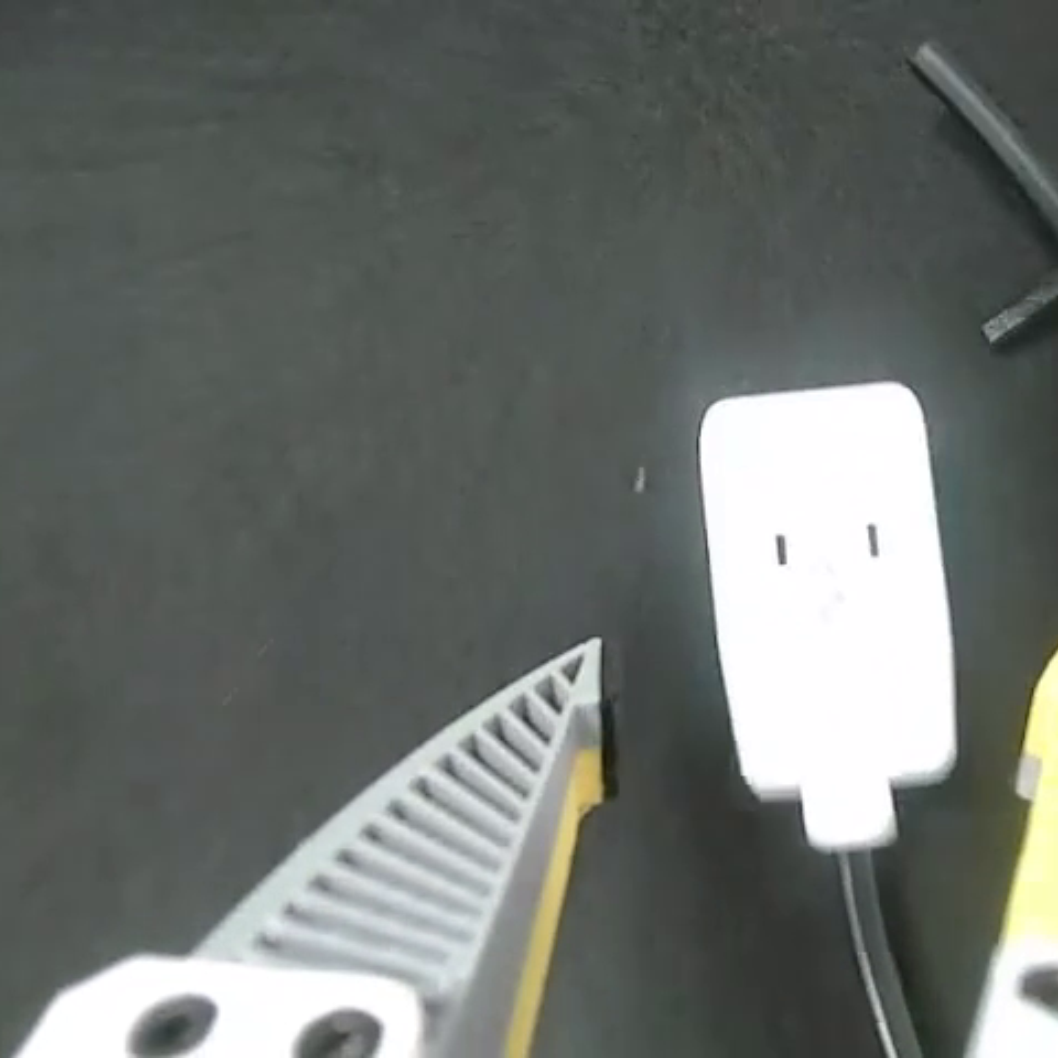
Q: How wide is the white outlet socket from the gripper's point of view?
A: Something like 29mm.
Q: What is the true length of the white outlet socket, not its size in pixels?
A: It's 56mm long.
